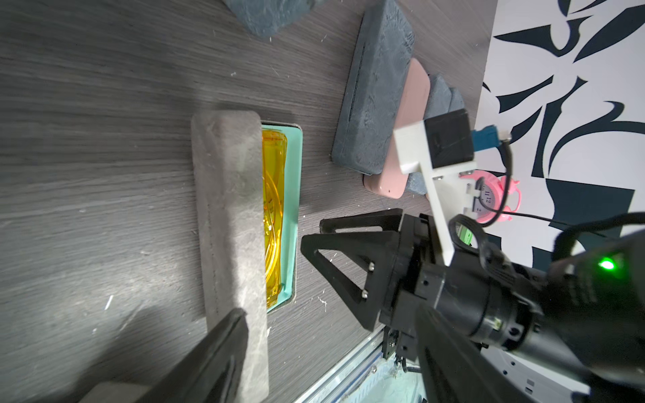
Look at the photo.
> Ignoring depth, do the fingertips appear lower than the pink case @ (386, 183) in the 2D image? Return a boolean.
True.
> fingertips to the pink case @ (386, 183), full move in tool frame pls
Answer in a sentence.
The gripper should go 7.3 centimeters right, 3.0 centimeters down and 19.7 centimeters forward.
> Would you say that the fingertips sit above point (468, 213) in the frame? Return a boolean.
False.
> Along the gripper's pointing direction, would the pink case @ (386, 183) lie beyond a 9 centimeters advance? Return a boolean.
true
